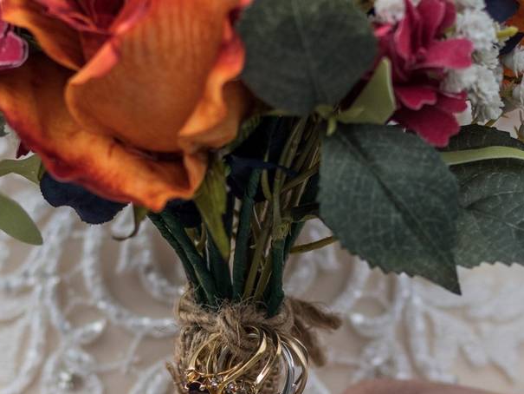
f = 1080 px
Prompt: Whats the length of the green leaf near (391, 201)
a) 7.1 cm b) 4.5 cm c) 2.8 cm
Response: b

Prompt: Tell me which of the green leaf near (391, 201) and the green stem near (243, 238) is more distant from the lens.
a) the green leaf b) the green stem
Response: b

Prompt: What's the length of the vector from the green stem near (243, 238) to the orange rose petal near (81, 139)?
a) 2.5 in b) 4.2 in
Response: a

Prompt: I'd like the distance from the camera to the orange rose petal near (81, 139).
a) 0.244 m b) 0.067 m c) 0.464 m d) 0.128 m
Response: a

